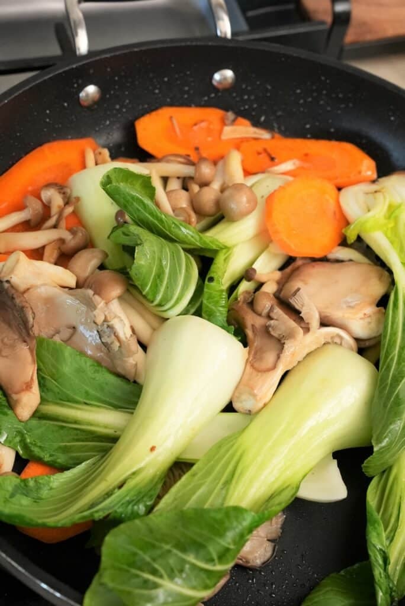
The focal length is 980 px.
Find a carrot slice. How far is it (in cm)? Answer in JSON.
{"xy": [311, 159], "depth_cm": 57.5}
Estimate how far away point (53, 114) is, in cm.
55.5
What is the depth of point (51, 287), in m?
0.477
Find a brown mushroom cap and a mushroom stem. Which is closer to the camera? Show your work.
Brown mushroom cap: at (107, 284), depth ≈ 47.3 cm
Mushroom stem: at (169, 168), depth ≈ 54.6 cm
Depths: 47.3 < 54.6
Closer: brown mushroom cap
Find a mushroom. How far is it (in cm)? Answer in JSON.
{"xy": [276, 344], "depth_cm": 47.5}
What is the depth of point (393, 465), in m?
0.465
